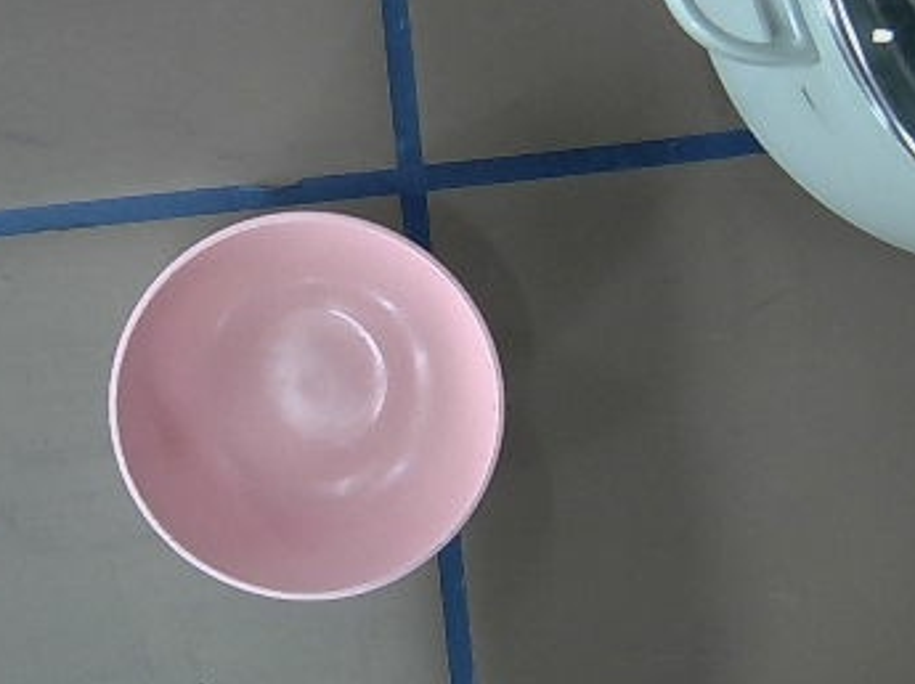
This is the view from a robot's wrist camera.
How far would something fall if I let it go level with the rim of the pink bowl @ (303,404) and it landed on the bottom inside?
Approximately 1.8 inches
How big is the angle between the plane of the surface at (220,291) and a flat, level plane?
Approximately 56°
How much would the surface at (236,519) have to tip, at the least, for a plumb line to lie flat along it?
Approximately 24°
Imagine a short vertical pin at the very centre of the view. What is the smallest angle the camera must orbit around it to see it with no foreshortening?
Approximately 80°
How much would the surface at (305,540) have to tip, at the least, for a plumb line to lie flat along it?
Approximately 23°
